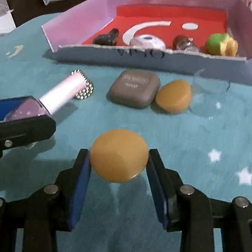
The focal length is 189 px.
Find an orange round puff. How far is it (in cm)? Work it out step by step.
Location: (119, 159)
Edges: (98, 175), (139, 135)
Size in the image = sqrt((139 - 98)^2 + (175 - 135)^2) = 57 px
Physical size ≈ 3.7 cm
Depth = focal length * physical size / size in the image = 189 * 3.7 / 57 = 12.3 cm
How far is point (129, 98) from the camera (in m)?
0.193
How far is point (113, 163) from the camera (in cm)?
11.1
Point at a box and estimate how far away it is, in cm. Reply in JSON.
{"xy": [249, 70], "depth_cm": 17.8}
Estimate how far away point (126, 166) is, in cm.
10.9
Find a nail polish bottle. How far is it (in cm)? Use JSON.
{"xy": [43, 107], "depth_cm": 13.9}
